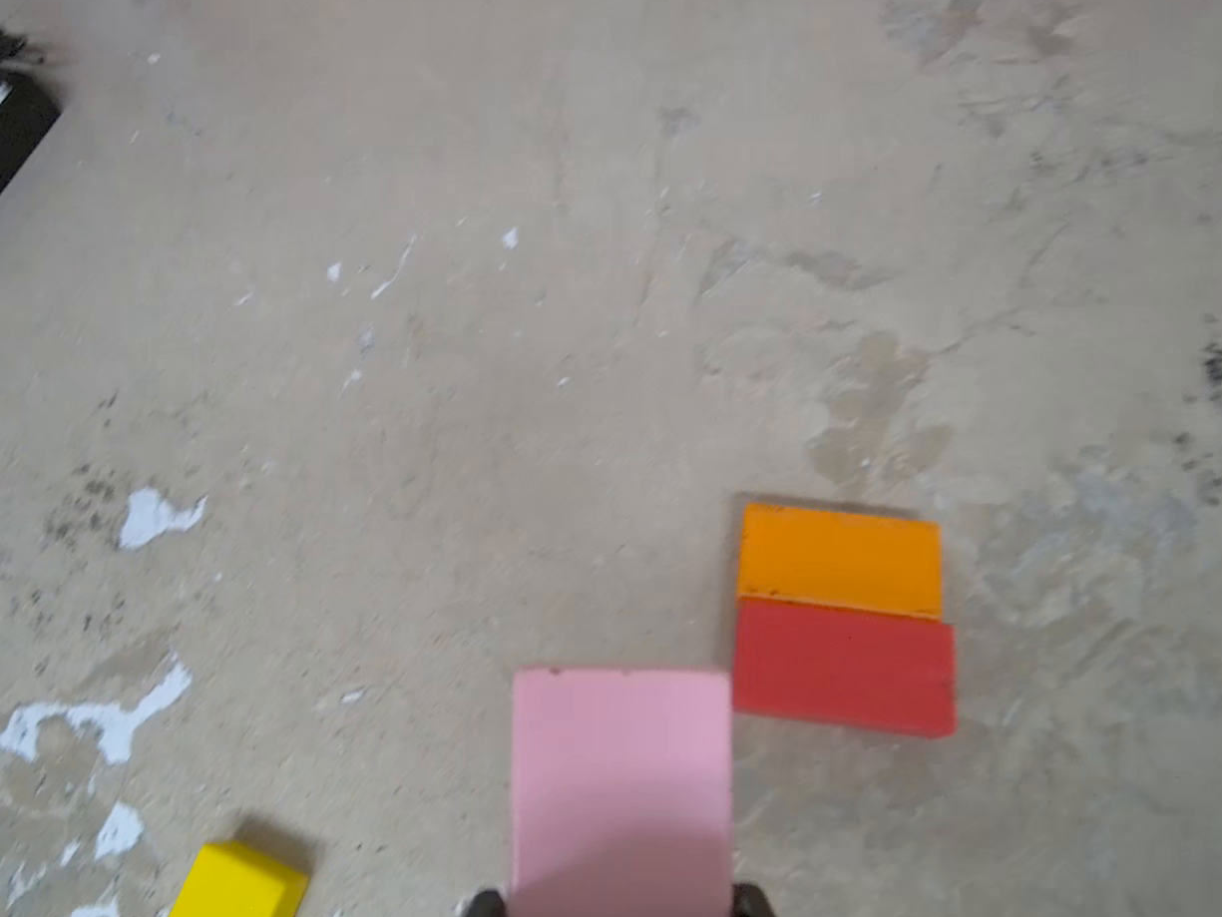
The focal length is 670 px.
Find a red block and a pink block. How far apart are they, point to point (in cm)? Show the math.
Red block: at (822, 663), depth ≈ 18.9 cm
Pink block: at (622, 737), depth ≈ 8.4 cm
Gap in the image plane ≈ 5.9 cm
Depth gap = 18.9 - 8.4 = 10.5 cm
Distance = √(gap in the image plane² + depth gap²) = √(5.9² + 10.5²) = 12.0 cm
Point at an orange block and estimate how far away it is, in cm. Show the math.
Location: (829, 559)
Opposite edges: (741, 549), (941, 571)
Span in pixels = √((941 - 741)² + (571 - 549)²) = 201 px
Actual span ≈ 5.8 cm
Distance from the camera = focal length × actual span / span in pixels = 670 × 5.8 / 201 = 19.3 cm
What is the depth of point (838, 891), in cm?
18.4
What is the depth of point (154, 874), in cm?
20.2
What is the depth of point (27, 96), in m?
0.299
